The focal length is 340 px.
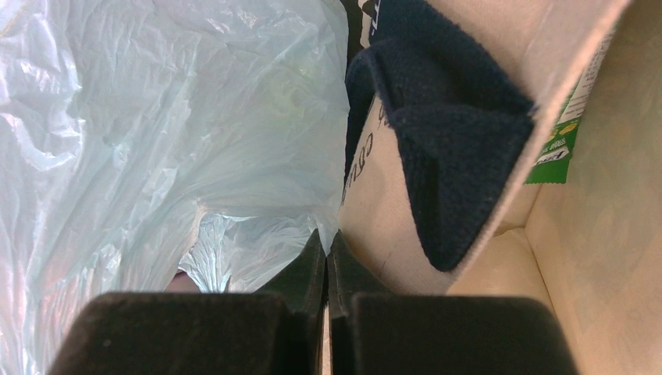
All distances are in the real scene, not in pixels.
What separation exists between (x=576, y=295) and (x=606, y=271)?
1.55 inches

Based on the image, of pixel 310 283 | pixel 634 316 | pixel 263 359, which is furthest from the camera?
pixel 634 316

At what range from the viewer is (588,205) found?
240 millimetres

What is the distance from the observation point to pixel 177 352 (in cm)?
3.0

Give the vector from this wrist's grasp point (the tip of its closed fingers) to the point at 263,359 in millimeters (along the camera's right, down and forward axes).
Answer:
(-5, -3, -118)

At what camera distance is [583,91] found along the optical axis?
220 millimetres

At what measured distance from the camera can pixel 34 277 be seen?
212 millimetres

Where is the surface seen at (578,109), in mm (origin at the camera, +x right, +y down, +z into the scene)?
(170, -56, 231)

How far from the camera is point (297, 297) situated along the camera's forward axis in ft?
0.251

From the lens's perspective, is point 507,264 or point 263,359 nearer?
point 263,359

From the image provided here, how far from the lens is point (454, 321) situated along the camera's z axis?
0.106 ft

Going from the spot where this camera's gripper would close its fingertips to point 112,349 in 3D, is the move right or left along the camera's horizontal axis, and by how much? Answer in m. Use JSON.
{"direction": "left", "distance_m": 0.018}

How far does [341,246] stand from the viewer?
4.61 inches

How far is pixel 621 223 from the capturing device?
19.9 cm

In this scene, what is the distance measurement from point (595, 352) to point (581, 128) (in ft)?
0.526

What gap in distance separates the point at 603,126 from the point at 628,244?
0.292 ft

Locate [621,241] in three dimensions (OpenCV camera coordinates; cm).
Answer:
(17.0, 2.9, 19.7)

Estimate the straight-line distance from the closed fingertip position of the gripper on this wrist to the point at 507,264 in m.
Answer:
0.245

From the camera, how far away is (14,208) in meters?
0.201

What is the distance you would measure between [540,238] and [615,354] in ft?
0.445

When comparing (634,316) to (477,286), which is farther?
(477,286)

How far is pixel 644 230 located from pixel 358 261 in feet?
0.574

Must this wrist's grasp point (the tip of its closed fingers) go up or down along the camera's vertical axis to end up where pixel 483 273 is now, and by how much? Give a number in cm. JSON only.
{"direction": "down", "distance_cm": 5.8}

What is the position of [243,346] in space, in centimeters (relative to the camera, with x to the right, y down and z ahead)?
(-0.8, 1.4, 3.1)

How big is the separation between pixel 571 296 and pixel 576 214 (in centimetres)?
6.1

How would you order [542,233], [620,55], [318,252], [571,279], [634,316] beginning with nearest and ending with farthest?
[318,252] < [634,316] < [620,55] < [571,279] < [542,233]

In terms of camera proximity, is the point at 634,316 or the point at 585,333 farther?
the point at 585,333
